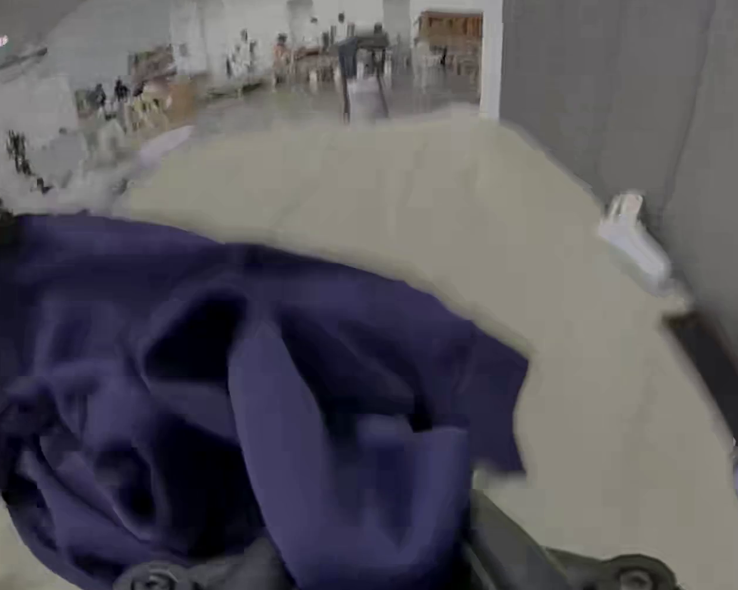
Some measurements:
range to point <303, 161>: 572 millimetres.
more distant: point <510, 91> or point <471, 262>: Point <510, 91>.
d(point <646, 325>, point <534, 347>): 120 millimetres.
